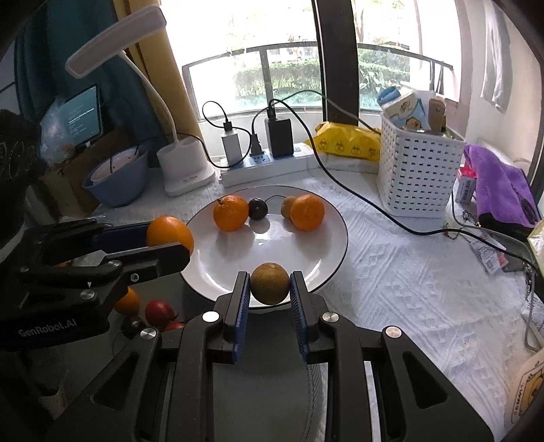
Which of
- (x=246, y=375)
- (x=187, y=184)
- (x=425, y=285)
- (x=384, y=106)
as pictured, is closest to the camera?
(x=246, y=375)

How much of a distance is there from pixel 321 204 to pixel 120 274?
19.7 centimetres

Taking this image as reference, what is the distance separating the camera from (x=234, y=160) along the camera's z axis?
346 mm

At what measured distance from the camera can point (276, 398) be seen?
0.376 ft

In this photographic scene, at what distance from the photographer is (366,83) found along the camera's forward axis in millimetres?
1359

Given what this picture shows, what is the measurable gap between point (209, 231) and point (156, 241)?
0.402ft

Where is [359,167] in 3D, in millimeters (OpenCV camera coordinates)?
(152, -93, 318)

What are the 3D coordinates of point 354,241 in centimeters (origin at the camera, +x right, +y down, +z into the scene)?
(9.5, 2.1, 22.0)

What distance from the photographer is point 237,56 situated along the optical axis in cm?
135.6

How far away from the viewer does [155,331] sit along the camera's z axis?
6.6 cm

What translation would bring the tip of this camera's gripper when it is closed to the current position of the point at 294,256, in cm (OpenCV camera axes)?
(2.5, -0.2, 8.1)

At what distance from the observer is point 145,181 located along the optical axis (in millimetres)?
375

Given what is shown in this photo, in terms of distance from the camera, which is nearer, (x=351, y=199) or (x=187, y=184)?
(x=351, y=199)

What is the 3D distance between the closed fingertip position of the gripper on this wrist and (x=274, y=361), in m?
0.074

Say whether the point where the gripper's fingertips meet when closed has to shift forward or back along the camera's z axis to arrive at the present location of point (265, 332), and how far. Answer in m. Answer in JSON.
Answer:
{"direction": "forward", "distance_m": 0.030}

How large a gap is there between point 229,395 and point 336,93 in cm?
46.8

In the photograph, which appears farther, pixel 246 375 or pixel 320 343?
pixel 246 375

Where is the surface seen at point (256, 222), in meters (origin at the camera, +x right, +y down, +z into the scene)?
(-0.015, 0.000, 0.258)

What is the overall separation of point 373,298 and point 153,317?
0.201 meters

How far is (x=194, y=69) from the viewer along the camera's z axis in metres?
1.416

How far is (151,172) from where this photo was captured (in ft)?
1.489

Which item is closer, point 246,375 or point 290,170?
point 246,375

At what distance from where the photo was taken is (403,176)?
20.2cm

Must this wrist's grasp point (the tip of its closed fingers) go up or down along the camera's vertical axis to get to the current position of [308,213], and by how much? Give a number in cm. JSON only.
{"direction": "up", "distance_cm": 4.7}

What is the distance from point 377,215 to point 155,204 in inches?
14.12

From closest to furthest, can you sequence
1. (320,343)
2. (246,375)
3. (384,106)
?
(320,343), (246,375), (384,106)

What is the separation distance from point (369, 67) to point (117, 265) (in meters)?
1.988
